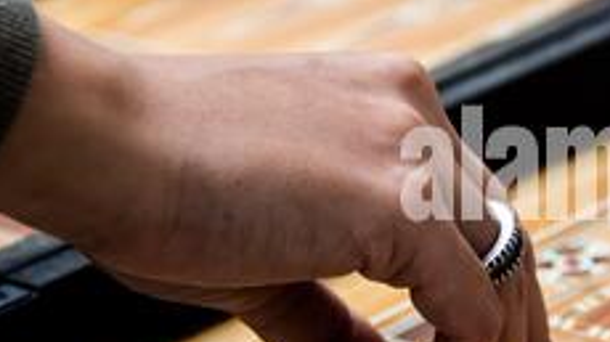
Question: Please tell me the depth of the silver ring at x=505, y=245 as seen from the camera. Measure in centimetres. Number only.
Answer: 83.9

